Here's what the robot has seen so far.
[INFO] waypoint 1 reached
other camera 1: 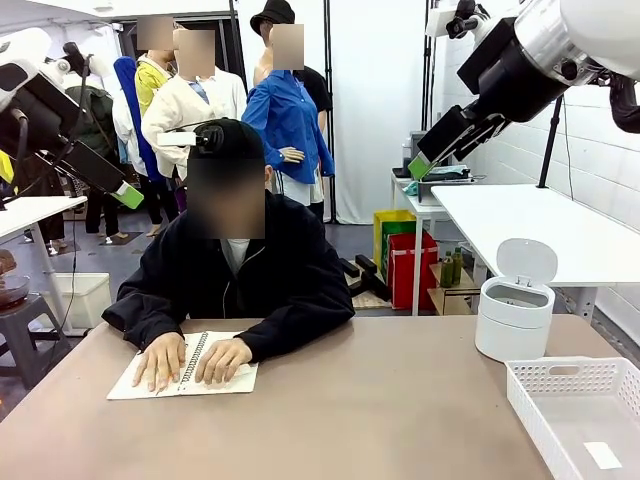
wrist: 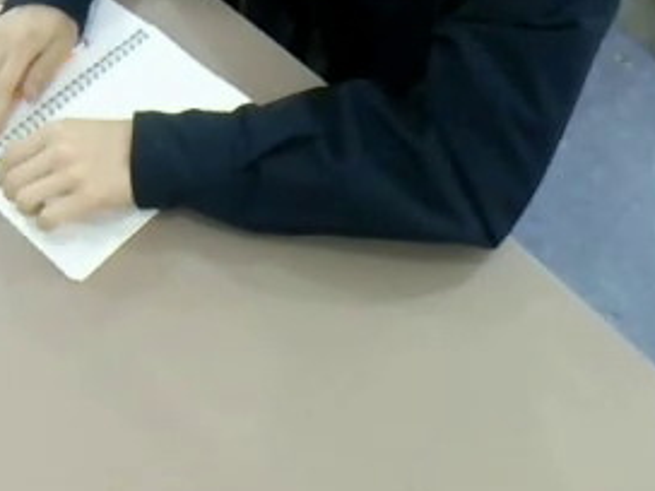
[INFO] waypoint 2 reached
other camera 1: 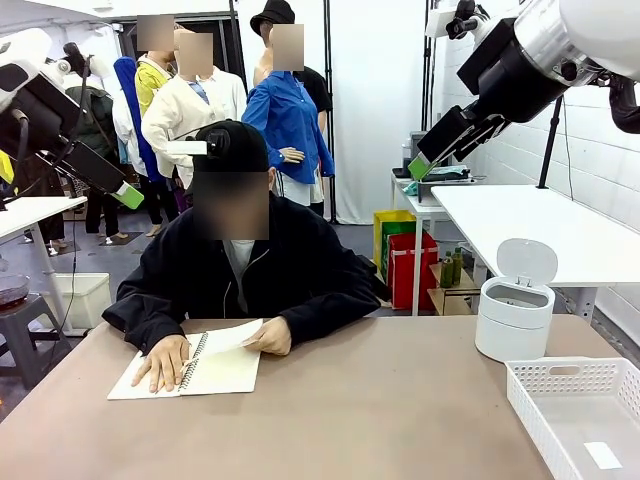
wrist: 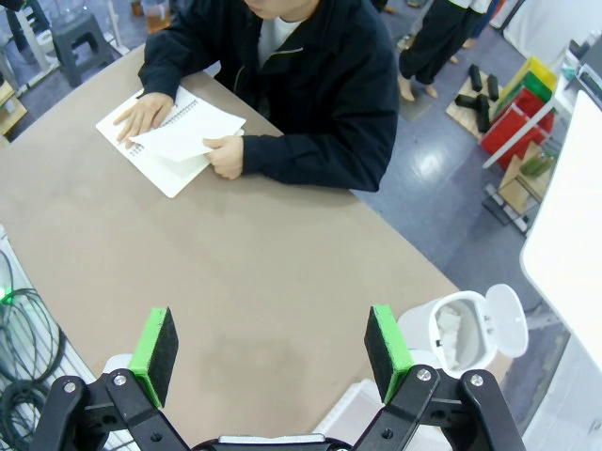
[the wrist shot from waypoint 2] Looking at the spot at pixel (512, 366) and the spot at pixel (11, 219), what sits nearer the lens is the spot at pixel (11, 219).
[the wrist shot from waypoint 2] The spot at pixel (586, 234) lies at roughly 77.7 cm from the camera.
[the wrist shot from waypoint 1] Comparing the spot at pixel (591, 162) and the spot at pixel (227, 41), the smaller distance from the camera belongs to the spot at pixel (227, 41).
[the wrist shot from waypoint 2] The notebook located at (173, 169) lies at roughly 64.2 cm from the camera.
